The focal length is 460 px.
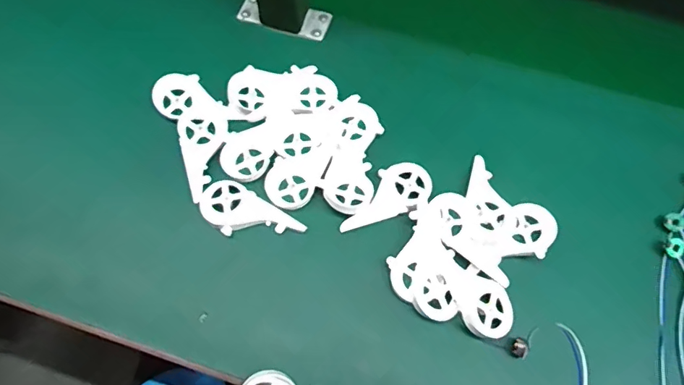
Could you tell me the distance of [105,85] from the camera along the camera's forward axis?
101.9 centimetres

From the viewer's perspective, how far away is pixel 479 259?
40.3 cm

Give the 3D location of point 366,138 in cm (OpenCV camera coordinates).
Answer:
(2.4, -5.3, 45.9)

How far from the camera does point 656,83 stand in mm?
530

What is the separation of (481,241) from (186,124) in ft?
0.969

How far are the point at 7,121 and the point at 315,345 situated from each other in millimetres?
885

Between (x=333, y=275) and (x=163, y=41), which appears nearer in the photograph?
(x=333, y=275)

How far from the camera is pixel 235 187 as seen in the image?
42.3 cm

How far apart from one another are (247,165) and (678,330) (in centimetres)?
40.7

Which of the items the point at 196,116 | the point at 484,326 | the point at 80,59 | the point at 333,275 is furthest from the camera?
the point at 80,59

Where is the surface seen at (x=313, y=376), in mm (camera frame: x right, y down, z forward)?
(-23, 151, 380)

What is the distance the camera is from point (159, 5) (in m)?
0.985

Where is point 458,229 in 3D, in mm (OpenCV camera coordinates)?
(107, 34, 424)

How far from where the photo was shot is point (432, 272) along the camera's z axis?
1.268 ft

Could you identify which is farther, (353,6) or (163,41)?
(163,41)

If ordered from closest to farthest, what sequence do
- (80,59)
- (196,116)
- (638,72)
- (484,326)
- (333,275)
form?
1. (484,326)
2. (333,275)
3. (196,116)
4. (638,72)
5. (80,59)

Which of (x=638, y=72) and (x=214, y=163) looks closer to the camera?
(x=214, y=163)

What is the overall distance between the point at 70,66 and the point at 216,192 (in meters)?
0.762

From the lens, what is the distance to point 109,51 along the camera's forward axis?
98.9cm

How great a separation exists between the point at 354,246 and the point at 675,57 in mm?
430

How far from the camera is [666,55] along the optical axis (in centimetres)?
52.8

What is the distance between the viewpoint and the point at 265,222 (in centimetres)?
41.6

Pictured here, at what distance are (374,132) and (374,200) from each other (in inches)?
3.00
